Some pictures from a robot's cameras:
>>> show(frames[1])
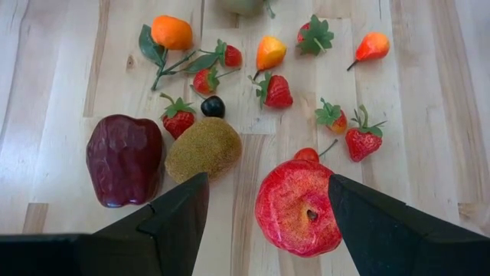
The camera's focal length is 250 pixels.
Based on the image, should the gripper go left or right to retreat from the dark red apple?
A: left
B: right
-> B
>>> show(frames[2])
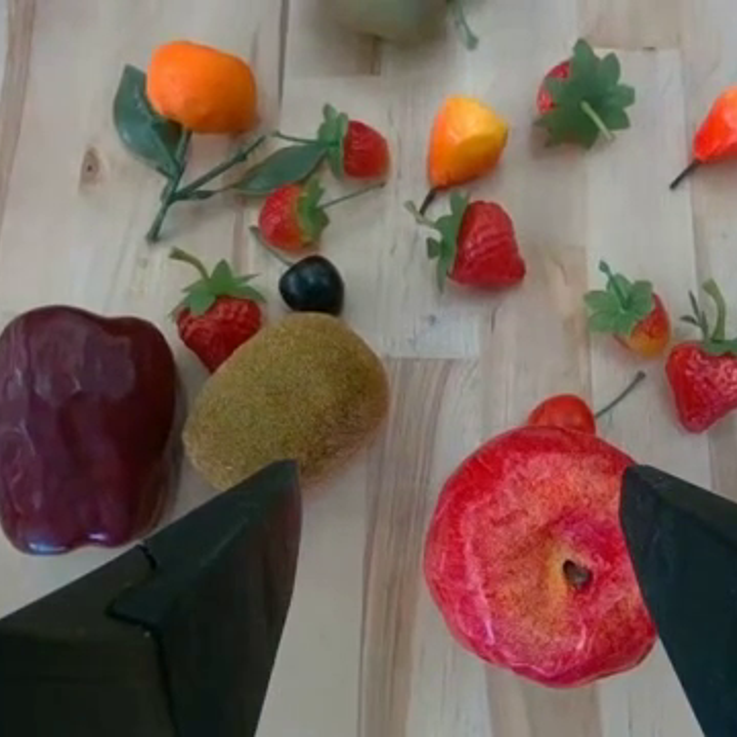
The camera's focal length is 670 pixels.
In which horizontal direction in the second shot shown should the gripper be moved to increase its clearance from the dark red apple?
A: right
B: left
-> A
